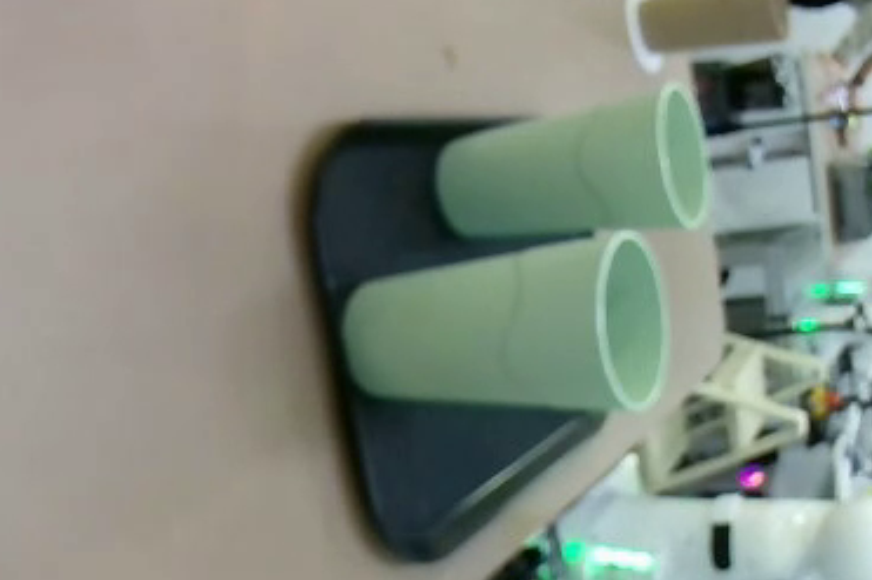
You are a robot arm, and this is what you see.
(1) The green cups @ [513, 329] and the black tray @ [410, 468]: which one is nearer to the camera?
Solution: The green cups.
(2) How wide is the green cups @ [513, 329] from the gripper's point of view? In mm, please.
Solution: Maybe 75 mm.
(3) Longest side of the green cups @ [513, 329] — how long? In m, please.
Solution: It's 0.177 m long.
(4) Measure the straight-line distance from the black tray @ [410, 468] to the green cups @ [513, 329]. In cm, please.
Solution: Around 14.8 cm.
